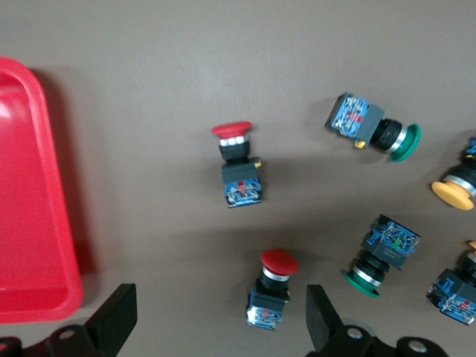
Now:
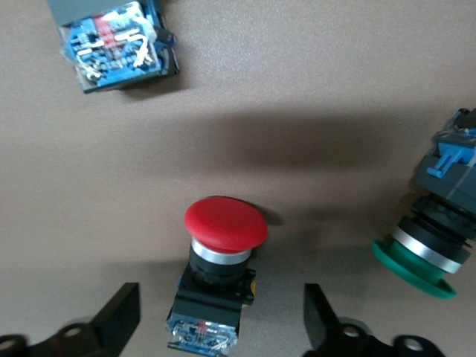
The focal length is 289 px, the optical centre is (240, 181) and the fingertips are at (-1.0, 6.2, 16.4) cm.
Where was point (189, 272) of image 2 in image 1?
[260, 284]
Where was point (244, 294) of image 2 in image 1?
[285, 296]
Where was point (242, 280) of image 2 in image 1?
[283, 290]
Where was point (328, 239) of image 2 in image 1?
[323, 271]
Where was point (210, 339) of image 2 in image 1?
[267, 319]
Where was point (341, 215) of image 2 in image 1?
[331, 259]
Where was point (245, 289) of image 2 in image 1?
[285, 294]
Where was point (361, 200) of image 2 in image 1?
[340, 252]
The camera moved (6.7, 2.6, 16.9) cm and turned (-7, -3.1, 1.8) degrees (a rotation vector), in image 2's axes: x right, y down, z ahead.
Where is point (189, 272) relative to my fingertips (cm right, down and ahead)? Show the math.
Same point in image 1: (260, 284)
Lens distortion: small
Without the rotation = (260, 284) rotated by (7, 3.1, -1.8) degrees = (277, 245)
Disparity in x = 277 - 189 = 88 px
Pixels from centre = 277 - 240 = 37 px
Depth = (focal length × move right - pixels from centre × move ahead) / disparity = (289 × 6.7 - 37 × 16.9) / 88 = (1936.3 - 625.3) / 88 = 1311 / 88 = 14.9 cm
Right of the camera = (x - centre x) × depth / focal length = (189 - 240) × 14.9 / 289 = -2.6 cm
Down from the camera = (y - centre y) × depth / focal length = (272 - 181) × 14.9 / 289 = 4.7 cm
Offset = (right, down, depth) - fingertips = (-2.6, 4.7, 14.9) - (-1.0, 6.2, 16.4) = (-1.6, -1.5, -1.5) cm
Between the fingers? maybe
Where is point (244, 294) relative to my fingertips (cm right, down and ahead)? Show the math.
Same point in image 1: (285, 296)
Lens distortion: small
Without the rotation = (285, 296) rotated by (7, 3.1, -1.8) degrees = (302, 256)
Disparity in x = 302 - 244 = 58 px
Pixels from centre = 302 - 240 = 62 px
Depth = (focal length × move right - pixels from centre × move ahead) / disparity = (289 × 6.7 - 62 × 16.9) / 58 = (1936.3 - 1047.8) / 58 = 888.5 / 58 = 15.3 cm
Right of the camera = (x - centre x) × depth / focal length = (244 - 240) × 15.3 / 289 = 0.2 cm
Down from the camera = (y - centre y) × depth / focal length = (294 - 181) × 15.3 / 289 = 6.0 cm
Offset = (right, down, depth) - fingertips = (0.2, 6.0, 15.3) - (-1.0, 6.2, 16.4) = (1.2, -0.2, -1.1) cm
Between the fingers? yes
